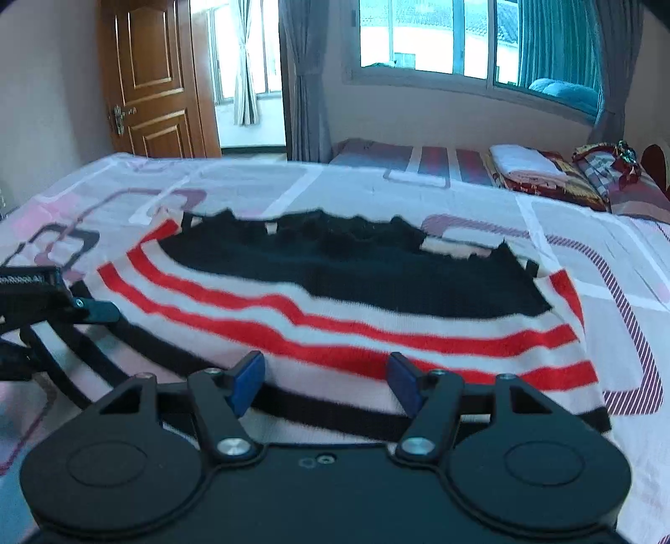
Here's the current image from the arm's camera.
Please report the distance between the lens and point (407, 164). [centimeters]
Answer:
138.8 centimeters.
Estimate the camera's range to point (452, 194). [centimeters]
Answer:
40.8 centimeters.
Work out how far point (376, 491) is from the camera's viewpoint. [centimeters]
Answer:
4.5 centimeters.
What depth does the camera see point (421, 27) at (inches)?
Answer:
57.0 inches.
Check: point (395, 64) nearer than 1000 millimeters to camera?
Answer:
No.
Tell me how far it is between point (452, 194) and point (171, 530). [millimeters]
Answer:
458 millimeters.
